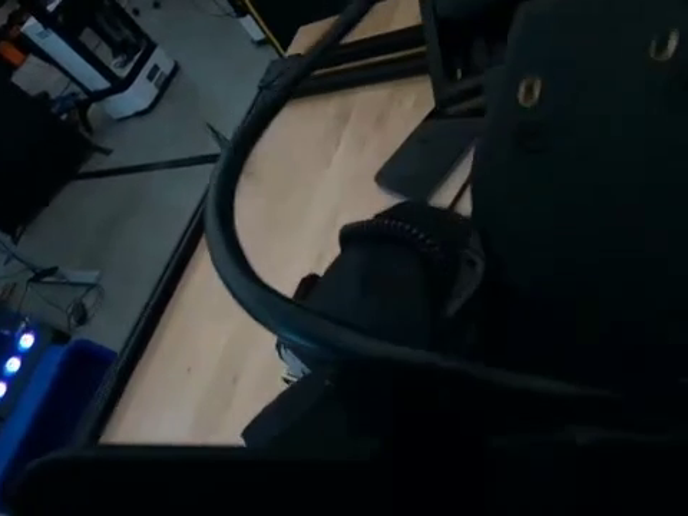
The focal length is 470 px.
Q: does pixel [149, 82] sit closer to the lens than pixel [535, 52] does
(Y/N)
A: N
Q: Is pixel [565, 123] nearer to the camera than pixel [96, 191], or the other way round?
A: pixel [565, 123]
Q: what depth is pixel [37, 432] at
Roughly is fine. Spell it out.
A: one hundred twenty-two centimetres
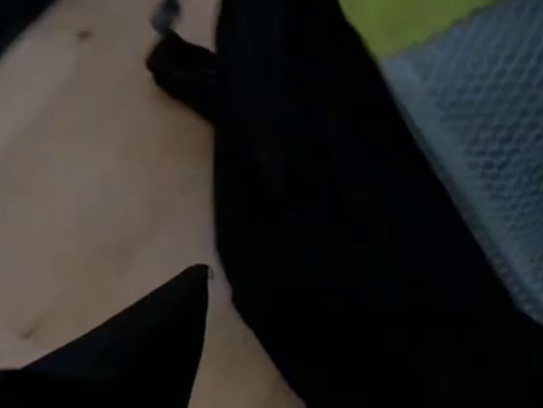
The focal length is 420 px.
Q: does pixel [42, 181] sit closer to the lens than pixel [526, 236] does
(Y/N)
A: N
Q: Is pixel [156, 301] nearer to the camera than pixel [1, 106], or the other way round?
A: pixel [156, 301]
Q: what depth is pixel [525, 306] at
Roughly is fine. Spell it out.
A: fifteen centimetres
